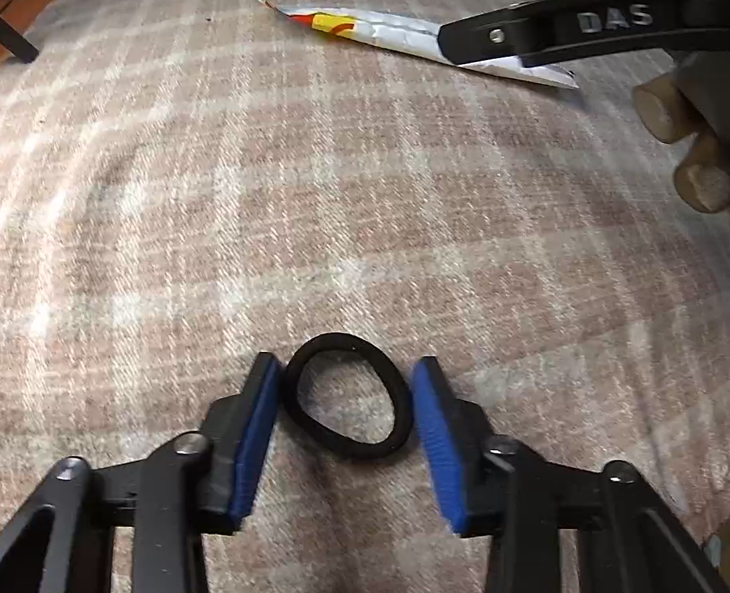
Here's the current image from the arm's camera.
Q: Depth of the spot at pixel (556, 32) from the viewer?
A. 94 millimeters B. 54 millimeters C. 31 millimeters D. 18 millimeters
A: A
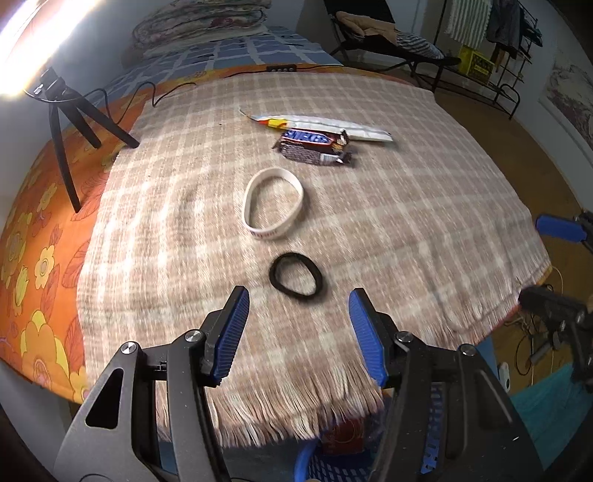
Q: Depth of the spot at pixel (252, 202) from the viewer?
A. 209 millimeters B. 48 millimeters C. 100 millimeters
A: A
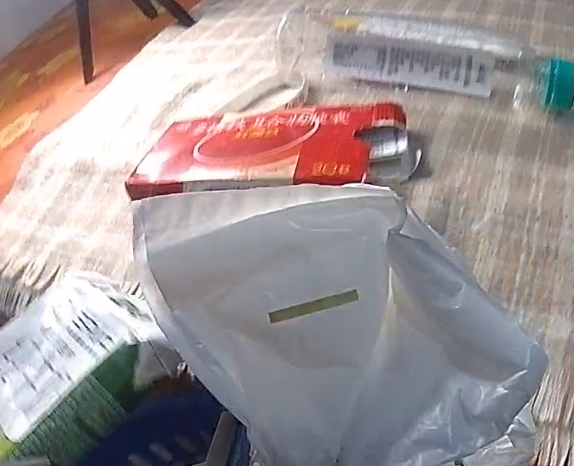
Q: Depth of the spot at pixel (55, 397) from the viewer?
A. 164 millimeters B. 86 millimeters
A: A
